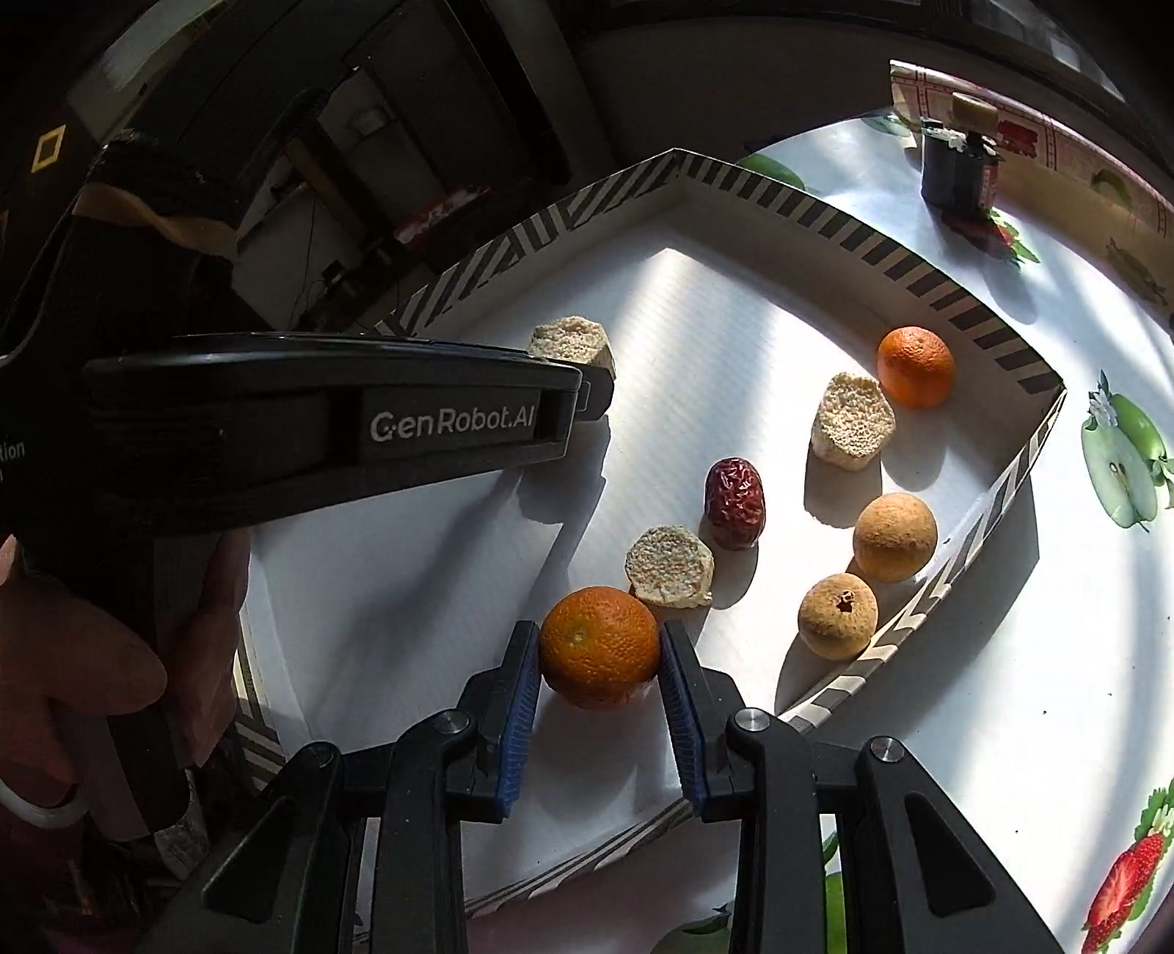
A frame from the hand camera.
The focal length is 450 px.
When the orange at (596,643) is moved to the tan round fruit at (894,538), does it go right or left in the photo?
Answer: right
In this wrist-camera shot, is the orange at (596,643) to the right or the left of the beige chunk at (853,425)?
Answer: left
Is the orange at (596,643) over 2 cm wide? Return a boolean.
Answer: true
